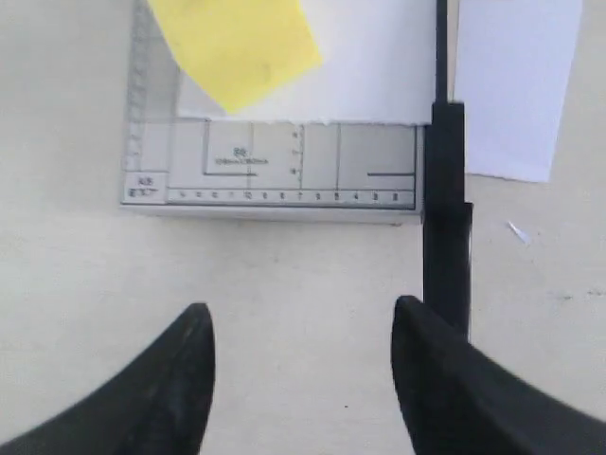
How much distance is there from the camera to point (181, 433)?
9.0cm

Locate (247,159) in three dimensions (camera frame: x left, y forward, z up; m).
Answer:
(0.031, 0.269, 0.027)

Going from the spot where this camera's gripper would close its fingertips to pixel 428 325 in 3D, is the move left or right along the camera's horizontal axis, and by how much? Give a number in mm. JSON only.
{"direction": "right", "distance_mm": 27}

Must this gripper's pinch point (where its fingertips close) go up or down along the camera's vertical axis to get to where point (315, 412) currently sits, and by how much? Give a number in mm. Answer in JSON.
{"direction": "down", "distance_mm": 88}

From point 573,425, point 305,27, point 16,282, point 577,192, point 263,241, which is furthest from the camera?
point 16,282

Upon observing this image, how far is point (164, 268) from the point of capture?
313 millimetres

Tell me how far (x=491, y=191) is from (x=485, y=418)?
0.725 ft

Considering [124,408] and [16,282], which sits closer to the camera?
[124,408]

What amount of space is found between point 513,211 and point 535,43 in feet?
0.326

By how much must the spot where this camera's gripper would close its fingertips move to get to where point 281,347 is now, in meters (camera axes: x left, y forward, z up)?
(0.011, 0.165, -0.054)

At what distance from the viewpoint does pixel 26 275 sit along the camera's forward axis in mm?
337

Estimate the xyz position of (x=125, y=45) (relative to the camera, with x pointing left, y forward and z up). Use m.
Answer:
(0.130, 0.348, 0.119)

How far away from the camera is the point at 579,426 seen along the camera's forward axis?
0.209ft

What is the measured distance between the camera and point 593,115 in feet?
0.852

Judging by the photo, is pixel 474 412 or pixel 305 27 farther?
pixel 305 27

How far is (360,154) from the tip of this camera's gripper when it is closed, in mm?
148

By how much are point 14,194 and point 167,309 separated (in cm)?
15.5

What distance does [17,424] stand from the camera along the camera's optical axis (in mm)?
315

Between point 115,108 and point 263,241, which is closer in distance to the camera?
point 263,241

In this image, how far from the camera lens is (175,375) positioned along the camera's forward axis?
8.7 cm

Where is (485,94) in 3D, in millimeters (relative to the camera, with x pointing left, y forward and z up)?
(-108, 276, 66)

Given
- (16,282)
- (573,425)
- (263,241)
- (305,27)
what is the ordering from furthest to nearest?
1. (16,282)
2. (263,241)
3. (305,27)
4. (573,425)

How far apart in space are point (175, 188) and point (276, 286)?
0.086 m

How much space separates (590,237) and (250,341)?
201 millimetres

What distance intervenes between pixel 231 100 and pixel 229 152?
30 millimetres

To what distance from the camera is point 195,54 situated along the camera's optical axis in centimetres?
21.5

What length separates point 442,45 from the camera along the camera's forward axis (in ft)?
0.805
